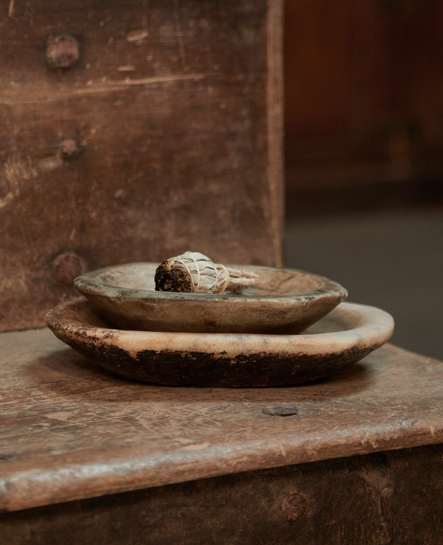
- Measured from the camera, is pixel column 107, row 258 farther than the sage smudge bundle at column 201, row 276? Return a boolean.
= true
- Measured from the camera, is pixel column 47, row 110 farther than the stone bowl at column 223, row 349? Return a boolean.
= true
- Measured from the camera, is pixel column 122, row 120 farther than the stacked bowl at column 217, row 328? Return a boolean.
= true
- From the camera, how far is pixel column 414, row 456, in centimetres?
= 92.8
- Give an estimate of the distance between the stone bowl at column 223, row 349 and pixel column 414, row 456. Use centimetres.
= 19.3
